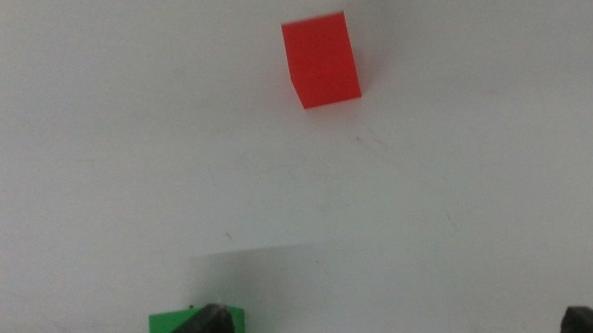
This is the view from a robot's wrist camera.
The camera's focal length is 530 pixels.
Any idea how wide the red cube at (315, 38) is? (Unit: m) 0.048 m.
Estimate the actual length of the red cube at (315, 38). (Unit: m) 0.068 m.
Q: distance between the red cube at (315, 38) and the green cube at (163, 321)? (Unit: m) 0.230 m.
